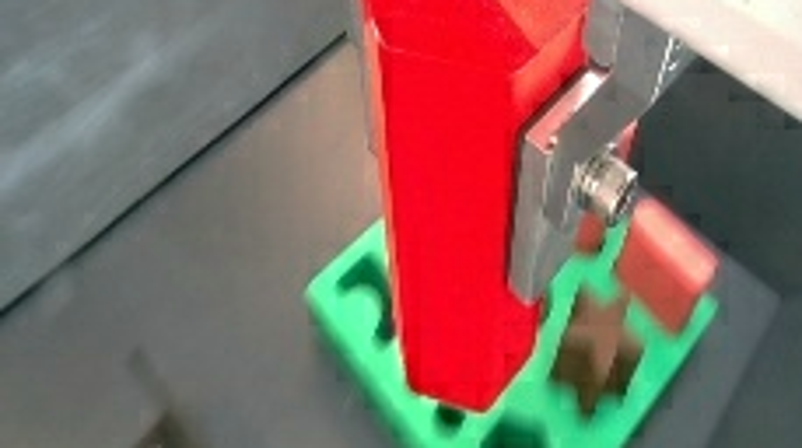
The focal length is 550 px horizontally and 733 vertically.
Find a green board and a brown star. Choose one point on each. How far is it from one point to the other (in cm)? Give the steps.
Green board: at (537, 425), depth ≈ 38.5 cm
Brown star: at (597, 355), depth ≈ 34.8 cm
Difference in the image plane ≈ 5.1 cm
Depth difference = 38.5 - 34.8 = 3.7 cm
Total distance = √(difference in the image plane² + depth difference²) = √(5.1² + 3.7²) = 6.3 cm
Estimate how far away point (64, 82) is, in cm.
49.7
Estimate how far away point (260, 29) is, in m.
0.59
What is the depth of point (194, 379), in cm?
45.3
